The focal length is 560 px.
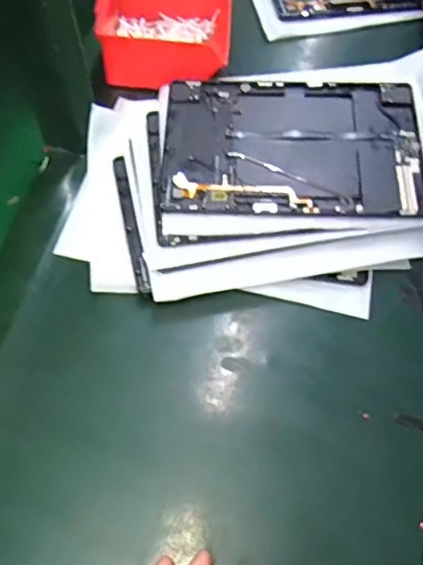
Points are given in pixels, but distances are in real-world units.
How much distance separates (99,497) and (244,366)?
0.491ft

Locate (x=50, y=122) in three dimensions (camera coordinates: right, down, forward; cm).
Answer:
(-14.8, -14.7, 51.5)

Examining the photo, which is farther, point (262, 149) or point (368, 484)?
point (262, 149)

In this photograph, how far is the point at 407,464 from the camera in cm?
41.3

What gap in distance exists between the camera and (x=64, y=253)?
502 mm

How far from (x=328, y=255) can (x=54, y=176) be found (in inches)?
10.80

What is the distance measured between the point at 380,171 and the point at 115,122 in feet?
0.857

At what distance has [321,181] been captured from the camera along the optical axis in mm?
509

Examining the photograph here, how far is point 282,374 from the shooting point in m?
0.449

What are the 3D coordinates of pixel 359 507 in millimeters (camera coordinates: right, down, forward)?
(107, 163, 399)

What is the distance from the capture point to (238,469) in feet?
1.349

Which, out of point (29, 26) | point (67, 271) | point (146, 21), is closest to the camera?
point (29, 26)

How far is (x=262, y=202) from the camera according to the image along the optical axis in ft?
1.634

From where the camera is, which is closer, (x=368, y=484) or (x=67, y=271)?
(x=368, y=484)

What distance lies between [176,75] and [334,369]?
0.343 metres

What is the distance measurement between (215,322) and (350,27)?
43.3cm

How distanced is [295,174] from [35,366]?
0.283 metres

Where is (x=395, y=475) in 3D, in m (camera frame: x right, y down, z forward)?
(0.137, 0.143, 0.409)

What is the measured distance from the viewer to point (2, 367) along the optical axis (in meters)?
0.439

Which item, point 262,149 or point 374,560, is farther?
point 262,149

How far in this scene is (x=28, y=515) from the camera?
1.279 feet

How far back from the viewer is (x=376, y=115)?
54.3cm

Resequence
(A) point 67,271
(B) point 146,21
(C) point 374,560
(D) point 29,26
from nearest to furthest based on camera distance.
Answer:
(C) point 374,560 < (D) point 29,26 < (A) point 67,271 < (B) point 146,21
